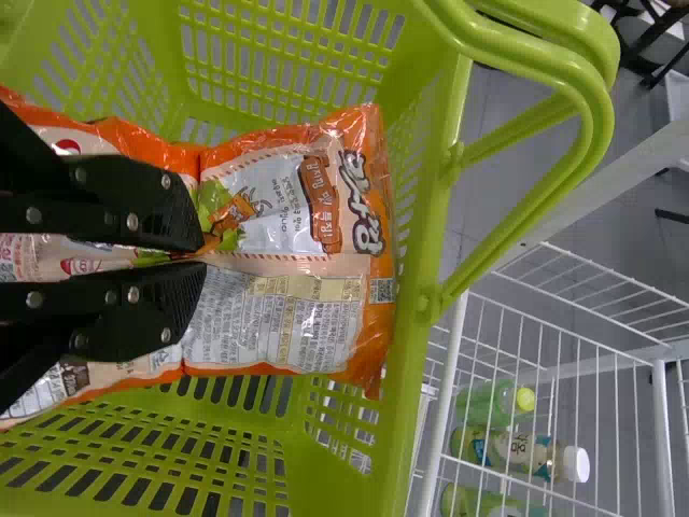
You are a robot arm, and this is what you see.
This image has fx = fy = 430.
<question>Using depth, how far is the surface at (x=297, y=263) from the orange-and-white snack bag at (x=296, y=242)? Tell me briefly.</question>
<answer>About 0.009 m, straight-line.</answer>
<question>closest to cam between the orange-and-white snack bag at (x=296, y=242) and the surface at (x=102, y=111)? Answer in a sentence.</question>
<answer>The orange-and-white snack bag at (x=296, y=242) is nearer.</answer>
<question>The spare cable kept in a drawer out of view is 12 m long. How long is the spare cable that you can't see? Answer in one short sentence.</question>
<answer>The spare cable is 12 m long.</answer>
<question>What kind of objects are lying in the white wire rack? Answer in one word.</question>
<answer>Bottles</answer>
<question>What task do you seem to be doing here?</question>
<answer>I seem to be moving a packaged item into or out of a shopping basket.</answer>
<question>So is the surface at (x=248, y=283) further from the camera than 0.11 m, would you say? Answer yes or no.</question>
<answer>yes</answer>
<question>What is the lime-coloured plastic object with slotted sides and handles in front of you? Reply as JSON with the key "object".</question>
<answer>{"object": "basket"}</answer>
<question>From the camera, how far is the surface at (x=212, y=368)? Tell me briefly.</question>
<answer>Around 0.188 m.</answer>
